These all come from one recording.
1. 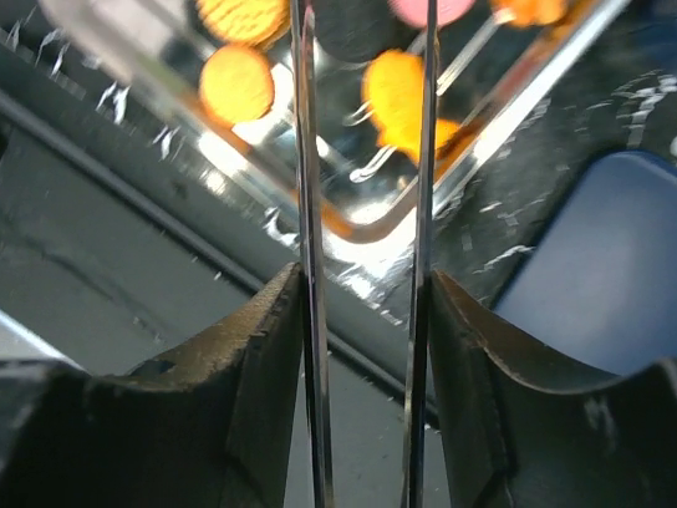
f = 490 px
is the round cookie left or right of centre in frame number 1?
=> Left
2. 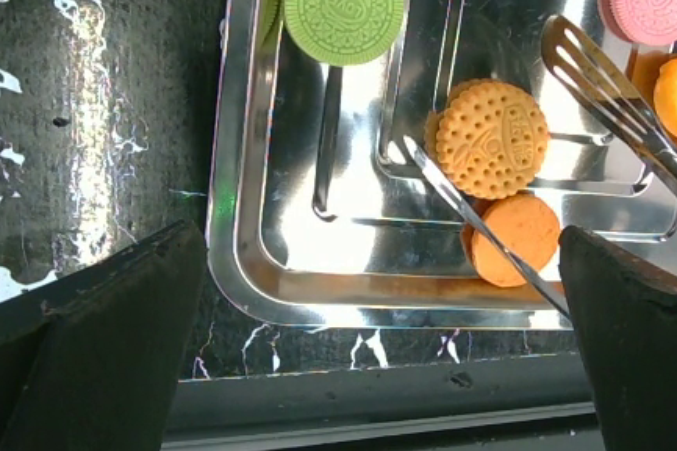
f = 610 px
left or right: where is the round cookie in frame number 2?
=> Right
